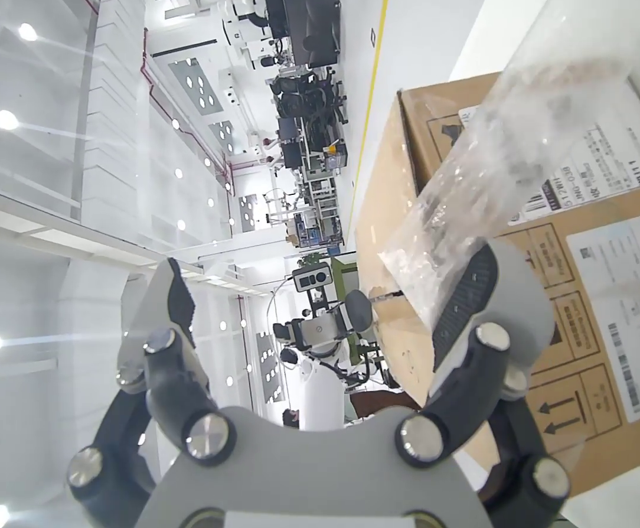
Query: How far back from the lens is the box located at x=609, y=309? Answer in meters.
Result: ~0.14 meters
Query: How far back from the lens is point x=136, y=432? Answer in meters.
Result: ~0.07 meters
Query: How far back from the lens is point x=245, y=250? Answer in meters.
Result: ~6.81 meters
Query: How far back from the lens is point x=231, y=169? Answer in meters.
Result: ~7.21 meters
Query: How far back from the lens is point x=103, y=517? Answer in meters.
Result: ~0.05 meters
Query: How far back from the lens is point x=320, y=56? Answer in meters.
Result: ~3.53 meters
